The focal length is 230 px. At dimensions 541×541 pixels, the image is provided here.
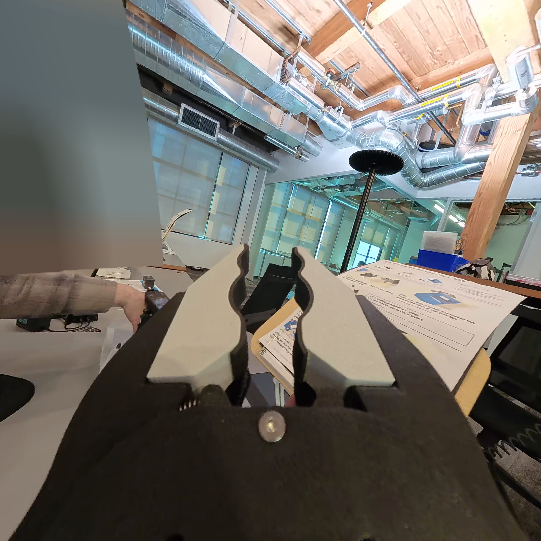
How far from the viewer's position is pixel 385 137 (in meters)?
2.78

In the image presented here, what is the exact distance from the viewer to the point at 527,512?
4.178 ft

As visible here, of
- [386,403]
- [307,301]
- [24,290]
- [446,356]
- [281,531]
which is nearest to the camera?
[281,531]

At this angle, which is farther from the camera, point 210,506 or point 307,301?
point 307,301

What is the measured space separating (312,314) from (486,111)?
290.9cm

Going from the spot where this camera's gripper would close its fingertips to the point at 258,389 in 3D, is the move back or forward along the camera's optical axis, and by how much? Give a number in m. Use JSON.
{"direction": "forward", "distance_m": 0.444}

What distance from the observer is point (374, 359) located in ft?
0.22

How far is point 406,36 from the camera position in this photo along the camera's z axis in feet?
7.61

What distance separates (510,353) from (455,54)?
2.96m

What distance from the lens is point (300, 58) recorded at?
2.39 meters

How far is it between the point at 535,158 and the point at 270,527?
3387 mm

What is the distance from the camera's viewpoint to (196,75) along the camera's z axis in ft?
8.94

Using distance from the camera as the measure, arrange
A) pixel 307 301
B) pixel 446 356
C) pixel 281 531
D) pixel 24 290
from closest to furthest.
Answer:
1. pixel 281 531
2. pixel 307 301
3. pixel 446 356
4. pixel 24 290

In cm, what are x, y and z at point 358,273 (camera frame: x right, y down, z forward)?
(21.3, 0.6, 55.0)

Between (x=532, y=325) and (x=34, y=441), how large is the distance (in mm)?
2283

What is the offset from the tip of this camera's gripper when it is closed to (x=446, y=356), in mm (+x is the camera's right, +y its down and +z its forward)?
(244, 135, 163)

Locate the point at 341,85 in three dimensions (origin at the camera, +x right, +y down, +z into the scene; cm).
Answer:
(84.1, -219.0, 268.2)

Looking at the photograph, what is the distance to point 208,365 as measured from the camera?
66 mm

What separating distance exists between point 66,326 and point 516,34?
306.7cm

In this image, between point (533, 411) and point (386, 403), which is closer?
point (386, 403)

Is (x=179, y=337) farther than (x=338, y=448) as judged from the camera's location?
Yes

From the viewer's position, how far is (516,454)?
175.7 centimetres

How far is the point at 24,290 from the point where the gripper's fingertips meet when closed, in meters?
0.51

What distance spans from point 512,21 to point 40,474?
2944 millimetres

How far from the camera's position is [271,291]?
4.955 ft

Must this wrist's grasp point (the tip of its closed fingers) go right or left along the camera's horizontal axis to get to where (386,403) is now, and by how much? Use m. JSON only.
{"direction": "right", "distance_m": 0.029}

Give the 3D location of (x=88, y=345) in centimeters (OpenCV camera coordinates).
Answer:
(-47.7, 19.6, 59.5)
